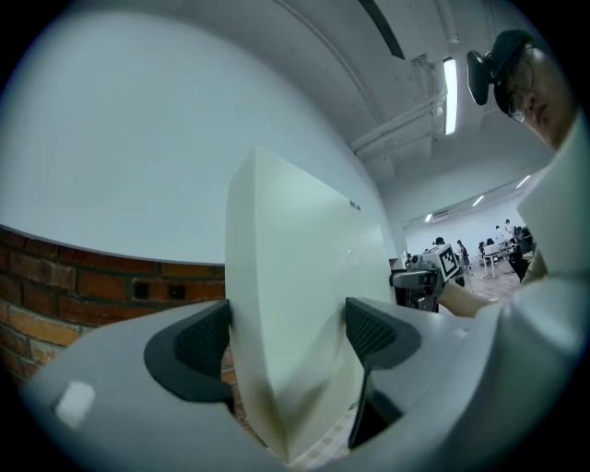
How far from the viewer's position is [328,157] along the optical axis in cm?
72.6

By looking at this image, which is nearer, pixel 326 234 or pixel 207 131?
pixel 326 234

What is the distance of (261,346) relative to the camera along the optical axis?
54mm

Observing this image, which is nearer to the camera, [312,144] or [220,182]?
[220,182]

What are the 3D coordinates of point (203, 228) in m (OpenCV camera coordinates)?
(-0.138, -0.010, 0.192)

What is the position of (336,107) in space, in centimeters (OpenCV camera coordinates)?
(50.0, -148.5, 124.8)

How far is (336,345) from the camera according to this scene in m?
0.080

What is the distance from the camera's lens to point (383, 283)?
0.486 feet

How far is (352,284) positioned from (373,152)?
8.630 ft

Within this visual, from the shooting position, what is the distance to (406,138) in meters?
1.585

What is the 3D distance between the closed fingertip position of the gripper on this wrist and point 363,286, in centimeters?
5.9

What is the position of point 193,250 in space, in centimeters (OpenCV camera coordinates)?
(-14.3, 2.3, 17.4)

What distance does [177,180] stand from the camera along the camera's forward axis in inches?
6.88

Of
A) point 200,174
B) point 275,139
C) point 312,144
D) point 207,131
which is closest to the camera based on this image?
point 200,174

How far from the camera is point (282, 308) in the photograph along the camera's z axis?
6.5 centimetres

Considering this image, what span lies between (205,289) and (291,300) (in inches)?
12.05

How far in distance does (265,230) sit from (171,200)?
19.5 centimetres

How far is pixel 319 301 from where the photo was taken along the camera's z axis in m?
0.081

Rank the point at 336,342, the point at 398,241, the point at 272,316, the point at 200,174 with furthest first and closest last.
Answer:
1. the point at 398,241
2. the point at 200,174
3. the point at 336,342
4. the point at 272,316

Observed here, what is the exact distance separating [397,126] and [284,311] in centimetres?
211.6

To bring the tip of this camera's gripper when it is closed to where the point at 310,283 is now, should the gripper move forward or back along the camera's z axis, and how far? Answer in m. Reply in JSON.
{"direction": "back", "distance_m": 0.029}

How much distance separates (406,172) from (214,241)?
141.52 inches

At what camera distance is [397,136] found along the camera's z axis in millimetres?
1577

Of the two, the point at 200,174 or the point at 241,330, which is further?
the point at 200,174

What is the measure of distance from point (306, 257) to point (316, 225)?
0.026 m

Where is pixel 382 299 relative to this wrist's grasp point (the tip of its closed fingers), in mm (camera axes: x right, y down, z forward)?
(93, 20, 23)

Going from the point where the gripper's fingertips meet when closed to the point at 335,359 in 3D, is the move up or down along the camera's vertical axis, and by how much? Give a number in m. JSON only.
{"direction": "down", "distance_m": 0.035}
